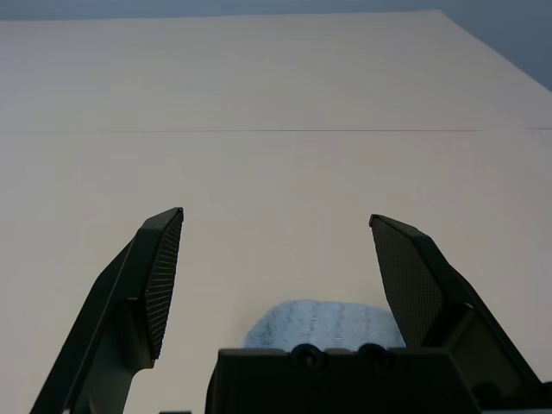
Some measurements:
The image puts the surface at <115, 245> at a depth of 293 mm.
